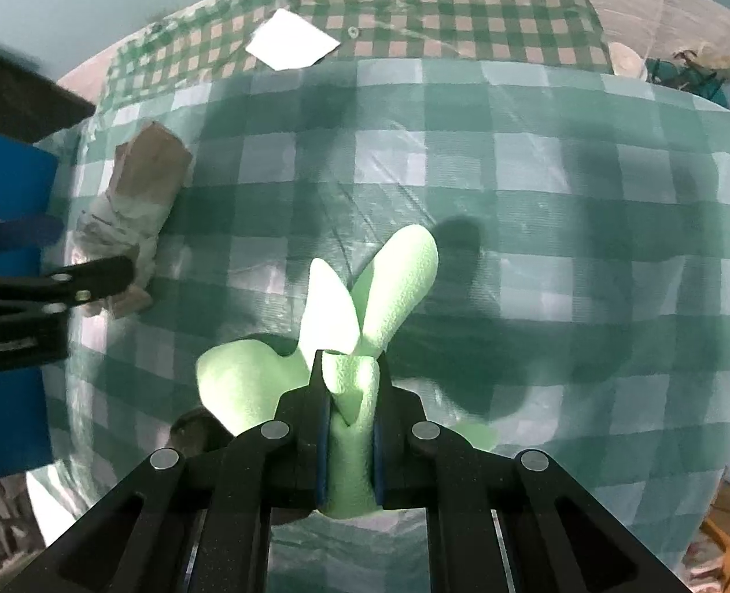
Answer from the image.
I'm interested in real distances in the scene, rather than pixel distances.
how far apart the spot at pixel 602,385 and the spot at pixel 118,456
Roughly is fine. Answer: 31 centimetres
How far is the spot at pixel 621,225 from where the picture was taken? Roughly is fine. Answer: 14 centimetres
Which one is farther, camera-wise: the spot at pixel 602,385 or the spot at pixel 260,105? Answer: the spot at pixel 260,105
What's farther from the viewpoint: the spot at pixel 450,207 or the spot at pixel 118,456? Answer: the spot at pixel 118,456
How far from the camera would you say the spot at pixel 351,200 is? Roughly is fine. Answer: 17 centimetres
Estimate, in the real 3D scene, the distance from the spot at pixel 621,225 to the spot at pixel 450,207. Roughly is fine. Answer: 9 centimetres
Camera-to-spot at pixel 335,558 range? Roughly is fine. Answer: 16 centimetres
